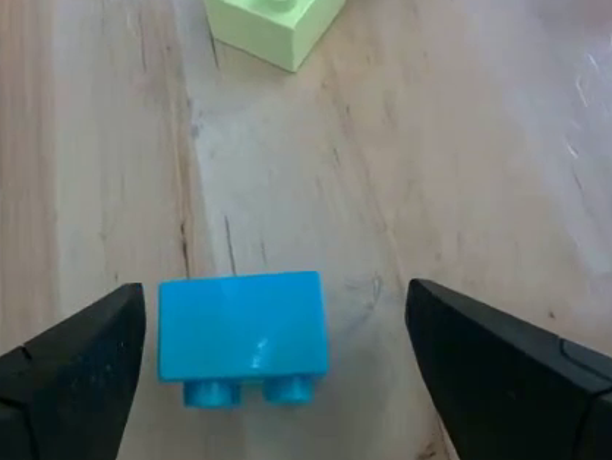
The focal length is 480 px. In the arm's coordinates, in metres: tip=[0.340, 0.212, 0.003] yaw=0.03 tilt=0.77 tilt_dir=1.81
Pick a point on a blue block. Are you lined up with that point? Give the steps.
Blue block: pixel (242, 337)
Where the gripper would land if lowered straight down: (288, 310)
Gap right in the picture ≈ -0.006 m
Gap up in the picture ≈ -0.010 m
Picture right, in the arm's axes = (cos(yaw), sin(yaw)) = (cos(0.03), sin(0.03)) = (1.000, 0.030)
Picture up, in the arm's axes = (-sin(yaw), cos(yaw)) = (-0.030, 1.000)
Move = gap right × picture right + gap up × picture up = -0.006 × (1.000, 0.030) + (-0.010) × (-0.030, 1.000) = (-0.006, -0.010) m
Target = tip + move = (0.340, 0.212) + (-0.006, -0.010) = (0.334, 0.202) m
Length of the move = √((-0.006)² + (-0.010)²) = 0.012 m
Lined up (within 0.02 m)? 0.012 < 0.02, so yes
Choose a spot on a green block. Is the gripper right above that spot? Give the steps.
Green block: pixel (274, 3)
Where the gripper would land if lowered straight down: (288, 310)
Gap right in the picture ≈ 0.000 m
Gap up in the picture ≈ 0.083 m
Picture right, in the arm's axes = (cos(yaw), sin(yaw)) = (cos(0.03), sin(0.03)) = (1.000, 0.030)
Picture up, in the arm's axes = (-sin(yaw), cos(yaw)) = (-0.030, 1.000)
Move = gap right × picture right + gap up × picture up = 0.000 × (1.000, 0.030) + 0.083 × (-0.030, 1.000) = (-0.002, 0.083) m
Target = tip + move = (0.340, 0.212) + (-0.002, 0.083) = (0.338, 0.295) m
Length of the move = √((-0.002)² + 0.083²) = 0.083 m
Lined up (within 0.02 m)? 0.083 ≥ 0.02, so no
